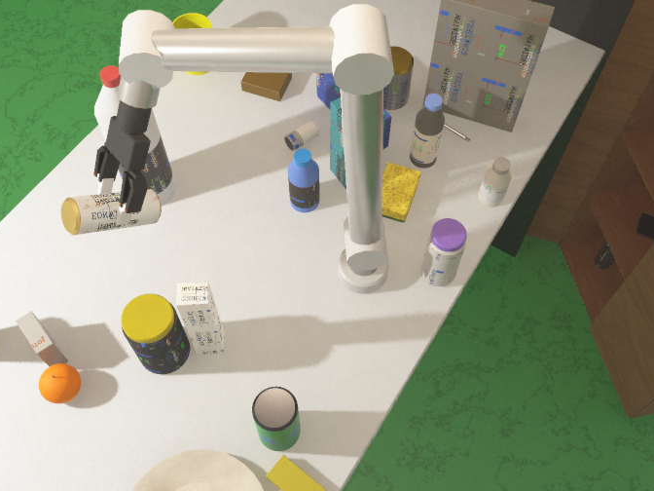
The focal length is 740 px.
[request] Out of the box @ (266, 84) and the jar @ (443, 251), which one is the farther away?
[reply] The box
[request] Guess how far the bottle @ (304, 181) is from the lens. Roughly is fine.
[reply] 128 centimetres
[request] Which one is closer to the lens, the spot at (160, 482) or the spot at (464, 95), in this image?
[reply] The spot at (160, 482)
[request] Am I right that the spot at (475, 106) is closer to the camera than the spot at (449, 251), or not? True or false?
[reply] False
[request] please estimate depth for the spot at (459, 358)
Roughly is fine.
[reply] 220 centimetres
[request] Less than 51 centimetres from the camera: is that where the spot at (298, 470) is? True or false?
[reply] False
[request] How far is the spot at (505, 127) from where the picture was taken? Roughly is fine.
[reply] 145 centimetres
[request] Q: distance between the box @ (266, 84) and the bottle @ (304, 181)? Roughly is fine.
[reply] 30 centimetres
